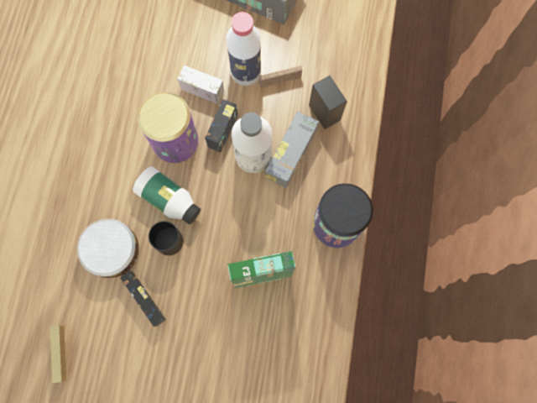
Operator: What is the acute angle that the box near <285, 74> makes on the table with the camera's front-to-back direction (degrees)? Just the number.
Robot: 74
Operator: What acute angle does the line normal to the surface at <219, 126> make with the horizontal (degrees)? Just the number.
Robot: 90
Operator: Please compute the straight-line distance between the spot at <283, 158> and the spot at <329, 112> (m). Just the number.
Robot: 0.10
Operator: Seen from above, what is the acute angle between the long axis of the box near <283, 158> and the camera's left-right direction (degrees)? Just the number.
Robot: 63
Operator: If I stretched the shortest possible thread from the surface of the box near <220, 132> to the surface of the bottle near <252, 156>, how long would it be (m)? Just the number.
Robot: 0.02
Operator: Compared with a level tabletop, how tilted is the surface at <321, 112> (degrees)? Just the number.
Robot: 90
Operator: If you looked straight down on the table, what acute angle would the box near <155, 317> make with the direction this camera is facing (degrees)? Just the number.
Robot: 38
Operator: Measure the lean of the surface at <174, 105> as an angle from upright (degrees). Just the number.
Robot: 90
